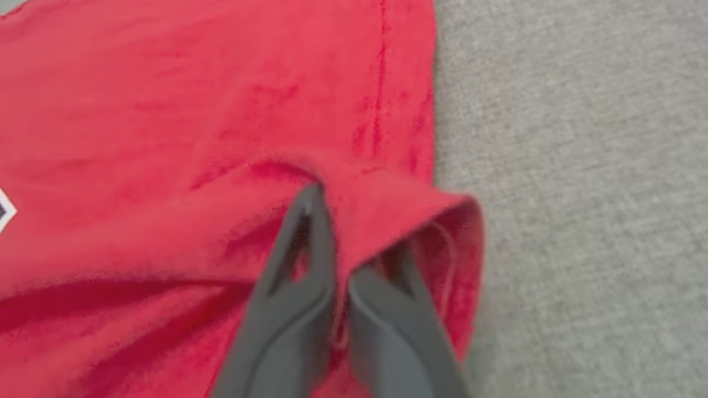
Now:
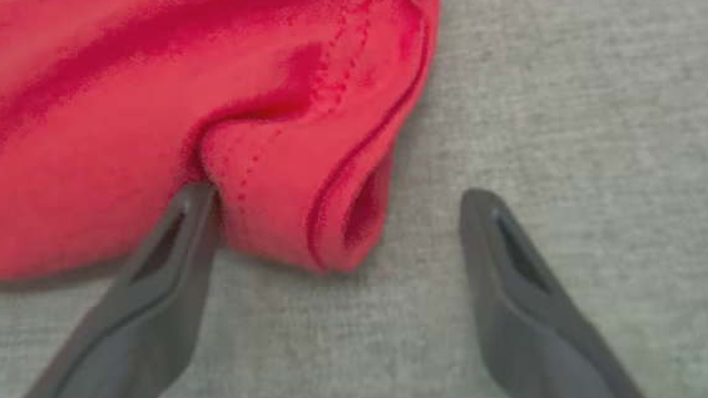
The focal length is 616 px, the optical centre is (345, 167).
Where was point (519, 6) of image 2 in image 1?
[527, 190]
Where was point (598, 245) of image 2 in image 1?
out of view
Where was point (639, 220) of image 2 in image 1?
out of view
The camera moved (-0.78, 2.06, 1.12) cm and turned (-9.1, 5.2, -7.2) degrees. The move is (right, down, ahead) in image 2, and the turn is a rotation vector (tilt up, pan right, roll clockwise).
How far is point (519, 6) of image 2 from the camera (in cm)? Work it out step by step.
In image 1: (527, 190)
Lens distortion: small
With the camera's turn undone = (527, 190) rotated by (9.1, -5.2, 7.2) degrees = (470, 111)
Disparity in y = 111 - 6 = 105 px
Pixels from centre = 111 - 167 = -56 px
Depth = (focal length * move down - pixels from centre * move ahead) / disparity = (616 * 2.06 - (-56) * 1.12) / 105 = (1268.96 - (-62.72)) / 105 = 1331.68 / 105 = 12.7 cm
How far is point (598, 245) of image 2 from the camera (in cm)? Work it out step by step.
In image 1: out of view, so can't triangulate
Depth ≈ 9.9 cm
